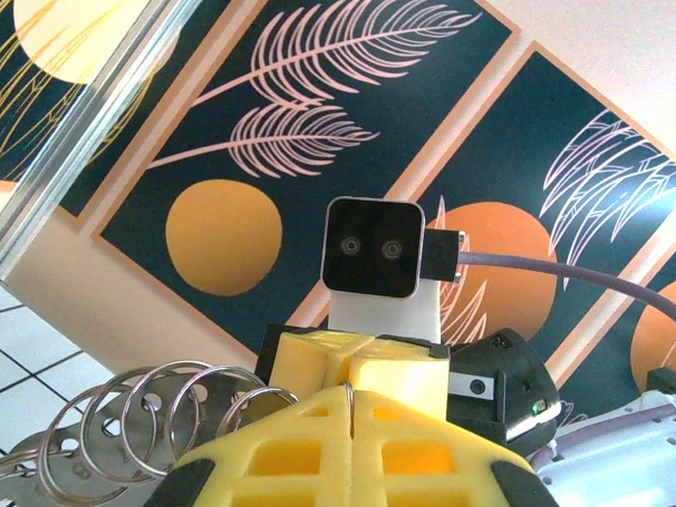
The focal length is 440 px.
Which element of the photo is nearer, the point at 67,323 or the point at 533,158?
the point at 533,158

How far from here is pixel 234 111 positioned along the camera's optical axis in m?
0.65

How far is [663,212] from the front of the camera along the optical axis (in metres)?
0.64

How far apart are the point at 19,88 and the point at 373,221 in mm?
548

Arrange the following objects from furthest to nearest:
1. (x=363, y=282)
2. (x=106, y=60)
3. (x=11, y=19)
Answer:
1. (x=106, y=60)
2. (x=11, y=19)
3. (x=363, y=282)

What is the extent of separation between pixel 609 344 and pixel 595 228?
0.587 feet

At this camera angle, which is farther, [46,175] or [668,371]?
[46,175]

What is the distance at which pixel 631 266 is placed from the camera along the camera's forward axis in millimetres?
648

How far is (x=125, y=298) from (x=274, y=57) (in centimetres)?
42.7

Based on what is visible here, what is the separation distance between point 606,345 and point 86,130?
0.83m

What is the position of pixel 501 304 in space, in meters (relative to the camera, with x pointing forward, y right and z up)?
(0.661, 0.246, -0.077)

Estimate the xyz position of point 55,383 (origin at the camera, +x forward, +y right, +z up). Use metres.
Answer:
(0.516, -0.331, -0.153)

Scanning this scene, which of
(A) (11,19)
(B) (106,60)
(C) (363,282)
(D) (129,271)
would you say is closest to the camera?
(C) (363,282)

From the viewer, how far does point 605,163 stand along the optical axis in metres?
0.64

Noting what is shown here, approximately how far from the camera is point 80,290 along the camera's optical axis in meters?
0.68

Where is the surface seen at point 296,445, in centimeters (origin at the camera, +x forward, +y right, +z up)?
(7.2, -0.7, -3.1)

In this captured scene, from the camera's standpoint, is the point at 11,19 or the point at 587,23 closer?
the point at 11,19

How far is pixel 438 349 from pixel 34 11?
57.2cm

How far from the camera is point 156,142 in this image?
0.66 metres

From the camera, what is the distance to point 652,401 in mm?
324

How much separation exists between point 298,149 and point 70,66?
1.024 feet

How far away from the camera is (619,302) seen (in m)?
0.65

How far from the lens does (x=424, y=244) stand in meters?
0.19
